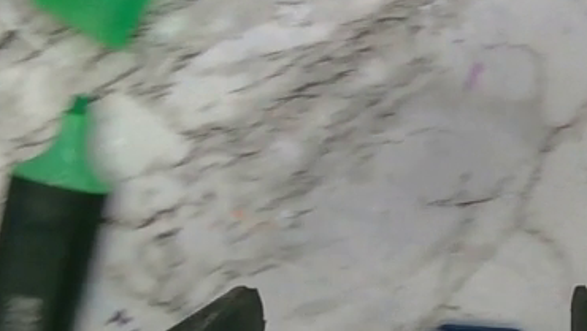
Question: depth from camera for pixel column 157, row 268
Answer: 9.3 in.

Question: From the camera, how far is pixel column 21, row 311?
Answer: 8.7 in.

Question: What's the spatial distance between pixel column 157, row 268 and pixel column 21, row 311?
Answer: 1.6 in.

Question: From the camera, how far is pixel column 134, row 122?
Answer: 9.2 in.

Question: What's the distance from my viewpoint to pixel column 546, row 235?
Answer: 9.7 in.

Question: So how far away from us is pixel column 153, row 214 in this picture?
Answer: 9.3 in.

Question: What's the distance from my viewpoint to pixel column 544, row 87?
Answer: 9.6 in.

